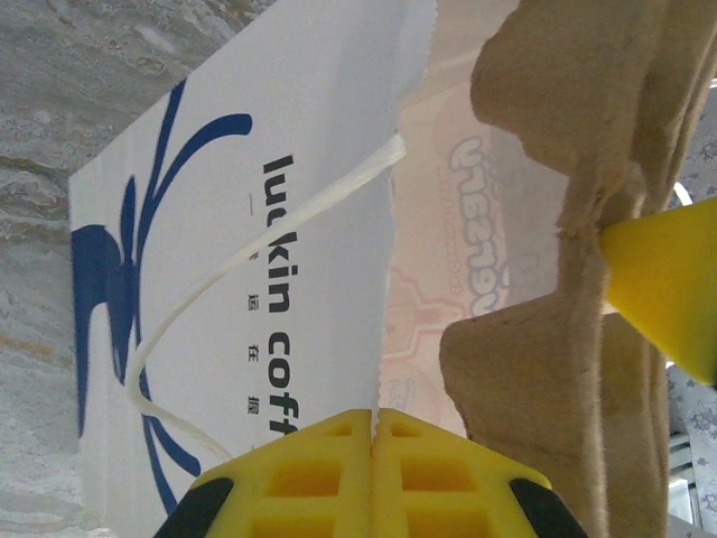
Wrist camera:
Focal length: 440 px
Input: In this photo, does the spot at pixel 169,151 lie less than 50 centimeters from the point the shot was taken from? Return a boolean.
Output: true
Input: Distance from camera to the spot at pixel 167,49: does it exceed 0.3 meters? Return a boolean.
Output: true
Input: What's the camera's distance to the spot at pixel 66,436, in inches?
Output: ~12.1 inches
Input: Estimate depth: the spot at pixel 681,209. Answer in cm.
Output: ~8.4 centimeters
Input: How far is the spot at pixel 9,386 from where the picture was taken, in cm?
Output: ~29.7 centimeters
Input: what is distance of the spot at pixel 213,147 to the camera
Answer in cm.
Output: ~17.5 centimeters
